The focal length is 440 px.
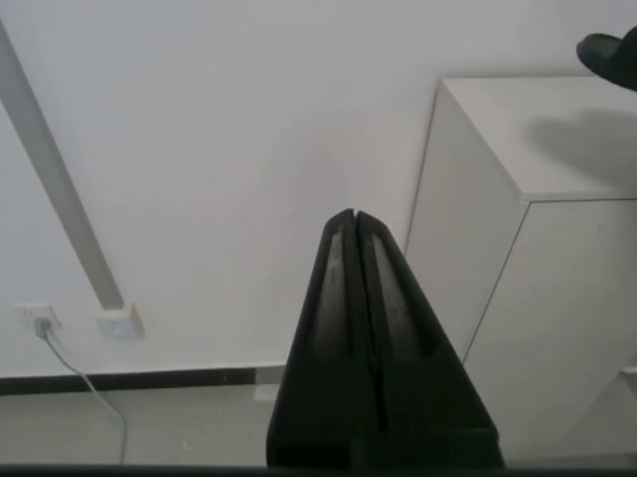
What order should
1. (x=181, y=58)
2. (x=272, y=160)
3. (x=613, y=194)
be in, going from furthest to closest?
(x=272, y=160)
(x=181, y=58)
(x=613, y=194)

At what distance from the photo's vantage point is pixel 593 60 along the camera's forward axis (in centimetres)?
32.9

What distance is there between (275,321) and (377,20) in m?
0.579

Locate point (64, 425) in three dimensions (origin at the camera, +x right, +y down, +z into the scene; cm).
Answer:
(-55.5, 41.0, 95.1)

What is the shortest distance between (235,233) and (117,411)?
1.839 ft

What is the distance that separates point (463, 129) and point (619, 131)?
15.2 cm

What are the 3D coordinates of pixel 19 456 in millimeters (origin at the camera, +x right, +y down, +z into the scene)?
(-617, 451, 898)

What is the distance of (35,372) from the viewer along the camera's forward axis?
0.959m

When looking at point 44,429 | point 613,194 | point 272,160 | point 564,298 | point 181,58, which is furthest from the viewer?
point 44,429

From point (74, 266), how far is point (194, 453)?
463 millimetres

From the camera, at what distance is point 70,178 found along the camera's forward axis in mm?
634

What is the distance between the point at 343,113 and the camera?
59.4 cm

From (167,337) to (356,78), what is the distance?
63.3cm

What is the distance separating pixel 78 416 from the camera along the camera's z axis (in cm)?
96.5

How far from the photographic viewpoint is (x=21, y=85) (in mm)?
536

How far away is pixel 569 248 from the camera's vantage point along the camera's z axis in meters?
0.398

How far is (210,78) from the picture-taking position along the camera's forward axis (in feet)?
1.812

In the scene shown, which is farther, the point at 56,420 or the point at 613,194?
the point at 56,420

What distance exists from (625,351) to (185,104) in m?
0.646

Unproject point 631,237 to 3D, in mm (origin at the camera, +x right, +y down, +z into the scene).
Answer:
(285, -1, 398)

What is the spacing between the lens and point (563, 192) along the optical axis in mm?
362

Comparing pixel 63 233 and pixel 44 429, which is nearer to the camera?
pixel 63 233

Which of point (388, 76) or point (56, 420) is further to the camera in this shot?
point (56, 420)
